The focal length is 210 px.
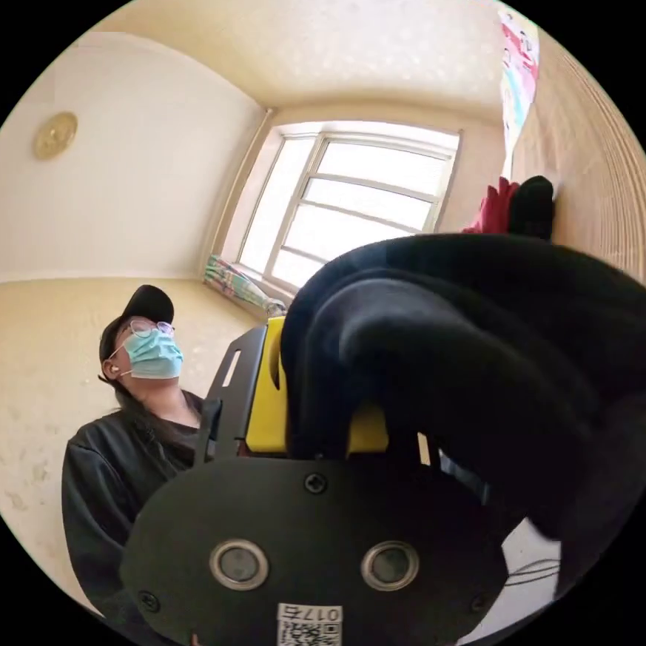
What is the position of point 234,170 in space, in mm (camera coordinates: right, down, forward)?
(-1249, -2179, 2330)

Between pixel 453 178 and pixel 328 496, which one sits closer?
pixel 328 496

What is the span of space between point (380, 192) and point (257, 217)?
1.78 m

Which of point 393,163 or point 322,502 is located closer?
point 322,502

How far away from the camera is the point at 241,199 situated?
243.7 centimetres

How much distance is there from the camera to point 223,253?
261.0 centimetres

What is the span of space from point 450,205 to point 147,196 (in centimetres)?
307.4

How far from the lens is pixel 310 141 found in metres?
2.29

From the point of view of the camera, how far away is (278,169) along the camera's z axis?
8.370 ft

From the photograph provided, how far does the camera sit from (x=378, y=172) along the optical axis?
195.8cm

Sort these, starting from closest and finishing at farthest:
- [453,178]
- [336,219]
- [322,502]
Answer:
[322,502]
[453,178]
[336,219]

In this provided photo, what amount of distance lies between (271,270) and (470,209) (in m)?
2.35

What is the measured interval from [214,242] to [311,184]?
1545mm

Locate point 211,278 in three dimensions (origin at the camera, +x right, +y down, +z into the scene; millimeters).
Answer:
(-1527, -611, 2559)

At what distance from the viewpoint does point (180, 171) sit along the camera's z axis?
1684 millimetres

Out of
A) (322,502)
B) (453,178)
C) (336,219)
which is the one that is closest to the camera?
(322,502)

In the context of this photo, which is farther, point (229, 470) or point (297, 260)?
point (297, 260)

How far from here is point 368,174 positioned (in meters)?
2.02

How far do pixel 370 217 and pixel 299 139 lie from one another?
70.95 inches

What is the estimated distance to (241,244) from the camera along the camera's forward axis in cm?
284.3

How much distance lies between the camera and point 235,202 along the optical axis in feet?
7.92

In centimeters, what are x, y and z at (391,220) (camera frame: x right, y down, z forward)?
(72.6, -107.3, 195.9)

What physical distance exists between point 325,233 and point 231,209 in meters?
1.39
